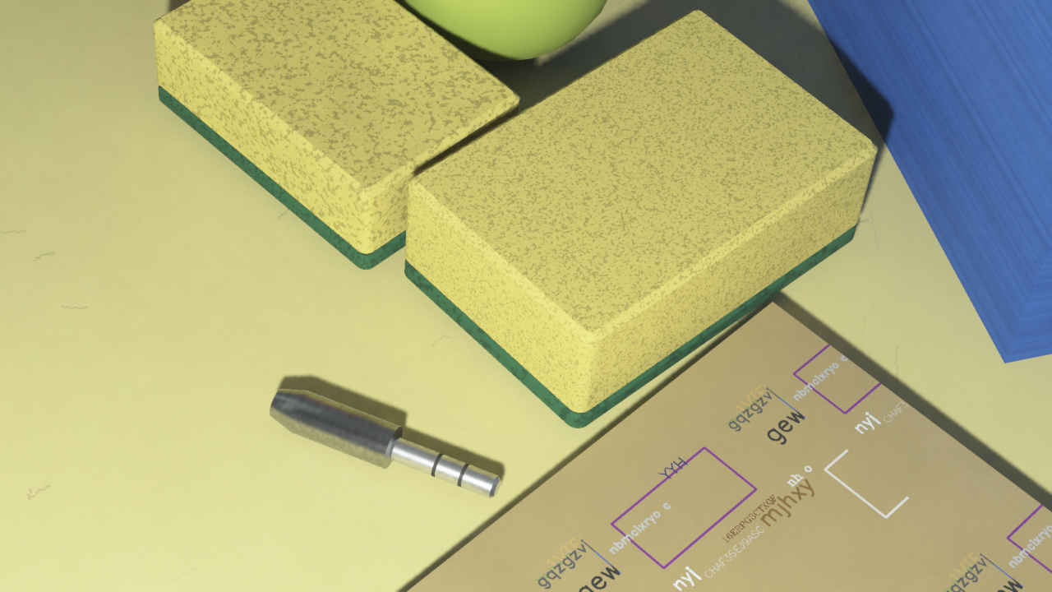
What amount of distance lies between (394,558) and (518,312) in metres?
0.07

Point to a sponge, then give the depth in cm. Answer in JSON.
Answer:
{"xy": [634, 214], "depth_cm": 59.2}

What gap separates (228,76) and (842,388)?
19.4cm

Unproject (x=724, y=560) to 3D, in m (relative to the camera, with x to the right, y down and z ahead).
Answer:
(0.050, 0.067, 0.559)

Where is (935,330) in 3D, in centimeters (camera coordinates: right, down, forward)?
(11.7, 1.0, 62.5)

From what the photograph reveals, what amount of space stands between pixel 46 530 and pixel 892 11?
0.29 m

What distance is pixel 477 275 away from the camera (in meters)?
0.59

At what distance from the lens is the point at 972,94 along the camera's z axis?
609mm

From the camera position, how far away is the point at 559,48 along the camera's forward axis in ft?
2.26

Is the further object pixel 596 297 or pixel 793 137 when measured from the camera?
pixel 793 137

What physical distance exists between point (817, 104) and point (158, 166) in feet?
0.63

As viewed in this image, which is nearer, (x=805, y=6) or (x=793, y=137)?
(x=793, y=137)

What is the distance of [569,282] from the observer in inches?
22.64

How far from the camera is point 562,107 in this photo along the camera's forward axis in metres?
0.62

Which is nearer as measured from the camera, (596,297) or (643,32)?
(596,297)

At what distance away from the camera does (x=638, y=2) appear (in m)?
0.71

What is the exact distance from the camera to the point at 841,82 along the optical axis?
689 millimetres

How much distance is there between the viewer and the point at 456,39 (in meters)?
0.66
